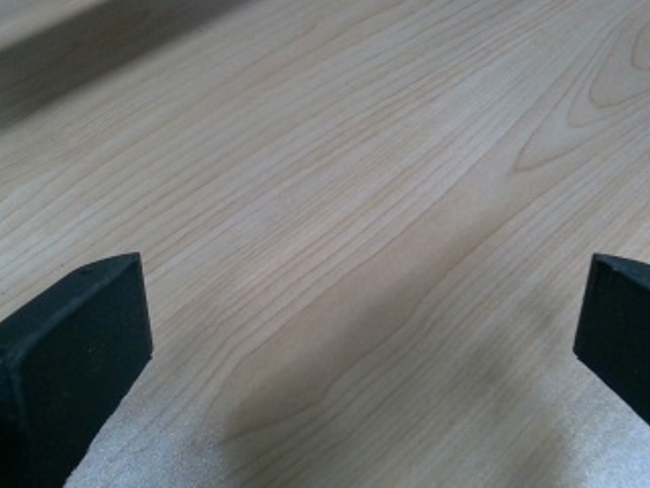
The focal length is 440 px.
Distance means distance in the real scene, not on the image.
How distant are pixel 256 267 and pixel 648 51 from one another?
172mm

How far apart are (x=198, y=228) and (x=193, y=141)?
42 mm

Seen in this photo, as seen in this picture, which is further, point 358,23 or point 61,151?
point 358,23

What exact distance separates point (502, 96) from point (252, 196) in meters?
0.099

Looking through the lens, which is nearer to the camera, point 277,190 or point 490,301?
point 490,301

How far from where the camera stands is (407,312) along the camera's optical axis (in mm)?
114

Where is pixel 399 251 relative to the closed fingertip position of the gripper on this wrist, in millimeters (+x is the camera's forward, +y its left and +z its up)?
(13, -13, 5)

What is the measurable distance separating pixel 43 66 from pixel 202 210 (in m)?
0.131

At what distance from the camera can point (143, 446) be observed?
0.324ft

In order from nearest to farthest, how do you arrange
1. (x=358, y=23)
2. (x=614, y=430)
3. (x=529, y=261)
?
(x=614, y=430) → (x=529, y=261) → (x=358, y=23)

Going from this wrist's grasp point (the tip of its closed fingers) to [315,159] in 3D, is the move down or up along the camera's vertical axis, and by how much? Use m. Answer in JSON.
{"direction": "up", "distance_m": 0.035}

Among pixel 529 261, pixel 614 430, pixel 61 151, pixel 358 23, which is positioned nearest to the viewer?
pixel 614 430

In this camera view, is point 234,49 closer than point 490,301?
No

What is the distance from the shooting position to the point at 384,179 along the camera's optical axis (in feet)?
0.464

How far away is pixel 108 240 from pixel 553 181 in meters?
0.139

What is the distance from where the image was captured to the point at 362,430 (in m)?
0.098

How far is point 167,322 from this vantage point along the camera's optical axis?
11.7 centimetres

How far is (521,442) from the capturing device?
0.095 metres

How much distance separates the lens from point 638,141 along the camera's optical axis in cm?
14.4

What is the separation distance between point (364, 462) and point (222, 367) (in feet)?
0.132

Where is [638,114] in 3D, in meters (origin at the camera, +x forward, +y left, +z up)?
(0.151, -0.107, 0.044)

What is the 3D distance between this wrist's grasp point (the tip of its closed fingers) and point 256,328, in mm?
30

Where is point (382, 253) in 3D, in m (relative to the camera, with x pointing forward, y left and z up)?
(0.125, -0.016, -0.003)

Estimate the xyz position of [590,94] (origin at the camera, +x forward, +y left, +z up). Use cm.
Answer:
(15.9, -9.5, 5.4)

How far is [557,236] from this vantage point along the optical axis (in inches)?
4.91

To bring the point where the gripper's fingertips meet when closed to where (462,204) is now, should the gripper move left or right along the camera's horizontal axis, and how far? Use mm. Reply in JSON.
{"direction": "right", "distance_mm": 33}

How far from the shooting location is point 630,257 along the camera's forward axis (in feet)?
0.392
